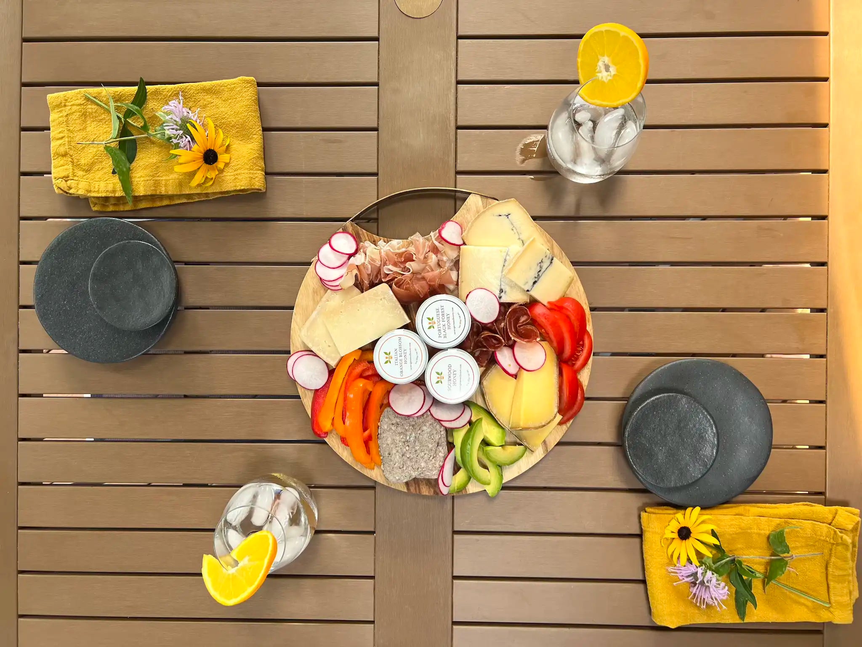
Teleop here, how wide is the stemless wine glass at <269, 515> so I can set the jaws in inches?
3.9
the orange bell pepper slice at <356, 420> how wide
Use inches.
0.7
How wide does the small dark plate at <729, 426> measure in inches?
6.4
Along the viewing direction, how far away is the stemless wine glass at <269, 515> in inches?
27.8
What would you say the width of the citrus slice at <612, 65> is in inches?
3.3
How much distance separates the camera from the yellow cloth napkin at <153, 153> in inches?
29.9
